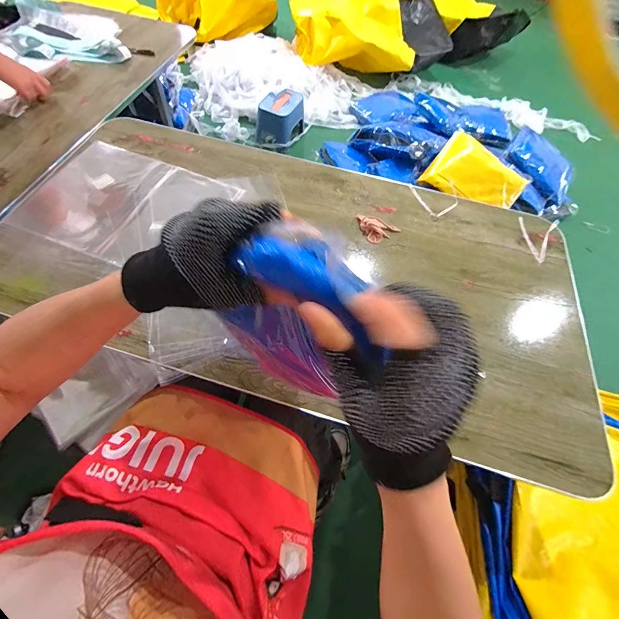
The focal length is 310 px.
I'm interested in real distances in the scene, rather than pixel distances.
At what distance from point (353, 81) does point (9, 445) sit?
2310 mm

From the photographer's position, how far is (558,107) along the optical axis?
6.620ft

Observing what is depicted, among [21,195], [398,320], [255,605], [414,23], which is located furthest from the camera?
[414,23]

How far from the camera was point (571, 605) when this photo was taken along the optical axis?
579 mm

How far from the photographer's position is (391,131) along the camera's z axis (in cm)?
122.5

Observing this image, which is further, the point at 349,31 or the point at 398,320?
the point at 349,31

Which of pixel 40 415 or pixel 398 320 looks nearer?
pixel 398 320

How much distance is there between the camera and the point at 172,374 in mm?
522

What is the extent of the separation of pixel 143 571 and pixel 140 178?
0.75m

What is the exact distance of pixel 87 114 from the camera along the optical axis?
78.6 centimetres

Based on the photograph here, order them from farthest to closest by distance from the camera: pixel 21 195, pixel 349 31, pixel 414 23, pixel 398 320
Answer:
1. pixel 414 23
2. pixel 349 31
3. pixel 21 195
4. pixel 398 320

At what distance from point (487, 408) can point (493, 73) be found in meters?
2.55

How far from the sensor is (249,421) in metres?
0.54

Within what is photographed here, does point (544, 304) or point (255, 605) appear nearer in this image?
point (255, 605)

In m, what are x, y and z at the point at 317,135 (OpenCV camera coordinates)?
(0.038, -0.925, 1.602)

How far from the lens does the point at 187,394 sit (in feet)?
1.81

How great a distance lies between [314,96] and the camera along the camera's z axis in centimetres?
165.5

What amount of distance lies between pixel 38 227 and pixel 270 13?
2.15 meters

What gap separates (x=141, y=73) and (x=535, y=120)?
216.4cm

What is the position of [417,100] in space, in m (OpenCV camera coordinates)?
(0.506, -0.995, 1.454)

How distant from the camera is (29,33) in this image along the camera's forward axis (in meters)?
0.90

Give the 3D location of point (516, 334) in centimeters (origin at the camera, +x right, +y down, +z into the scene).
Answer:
(39.3, 4.3, 63.5)

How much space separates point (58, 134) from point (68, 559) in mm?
948
